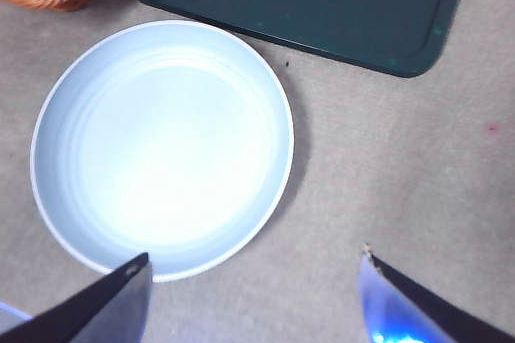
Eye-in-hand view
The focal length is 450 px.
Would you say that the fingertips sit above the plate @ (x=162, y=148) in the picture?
No.
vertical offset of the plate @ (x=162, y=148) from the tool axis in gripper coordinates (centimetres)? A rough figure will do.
Down: 4 centimetres.
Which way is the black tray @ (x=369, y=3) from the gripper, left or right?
Right.
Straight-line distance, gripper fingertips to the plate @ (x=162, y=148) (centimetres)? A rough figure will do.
24 centimetres.
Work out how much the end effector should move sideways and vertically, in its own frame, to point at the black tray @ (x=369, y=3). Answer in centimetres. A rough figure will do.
Right: 9 centimetres, up: 7 centimetres.
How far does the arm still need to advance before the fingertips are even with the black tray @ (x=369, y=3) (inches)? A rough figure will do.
11 inches.
